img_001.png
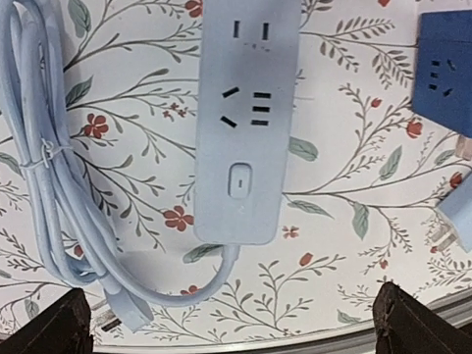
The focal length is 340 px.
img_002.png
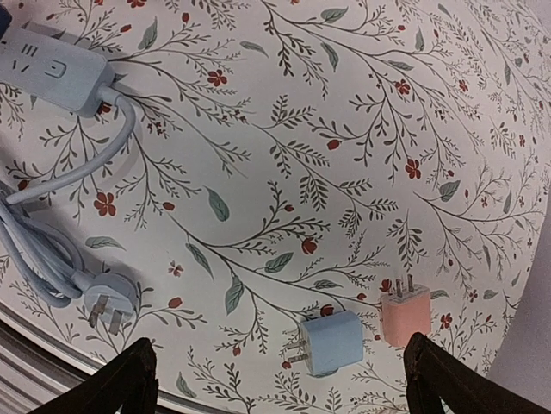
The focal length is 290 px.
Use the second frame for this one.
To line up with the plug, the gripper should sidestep right.
